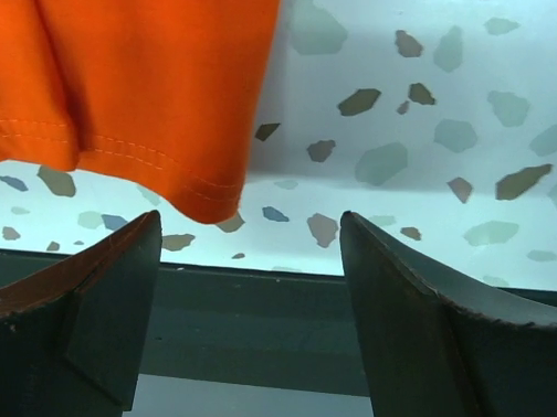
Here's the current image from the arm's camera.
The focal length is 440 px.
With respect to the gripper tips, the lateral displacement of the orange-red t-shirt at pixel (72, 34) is 5 centimetres left.
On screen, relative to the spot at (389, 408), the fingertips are higher.
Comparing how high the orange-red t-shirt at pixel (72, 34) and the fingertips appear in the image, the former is higher.
